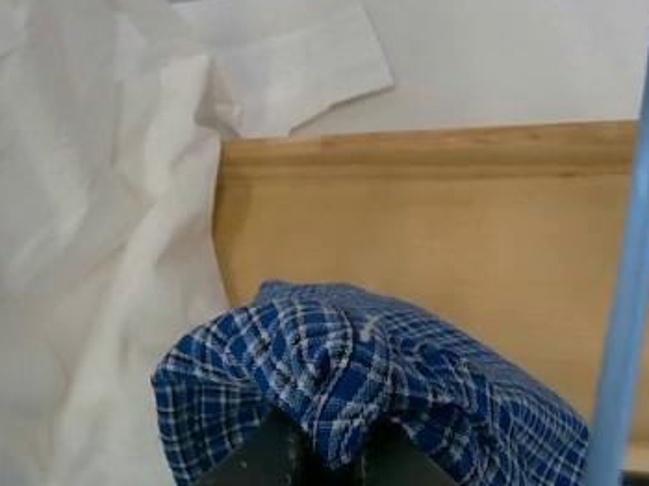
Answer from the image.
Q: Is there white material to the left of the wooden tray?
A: Yes, there is white material to the left of the wooden tray.
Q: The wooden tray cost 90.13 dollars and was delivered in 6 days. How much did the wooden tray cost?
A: The wooden tray cost 90.13 dollars.
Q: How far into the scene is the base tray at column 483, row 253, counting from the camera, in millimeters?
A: 529 mm or so.
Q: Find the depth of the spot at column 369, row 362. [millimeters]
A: Looks like 110 mm.
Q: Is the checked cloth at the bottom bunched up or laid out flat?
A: Bunched up
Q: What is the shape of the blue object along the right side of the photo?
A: Long, thin and straight
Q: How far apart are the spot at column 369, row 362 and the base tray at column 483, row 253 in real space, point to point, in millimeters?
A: About 434 mm.
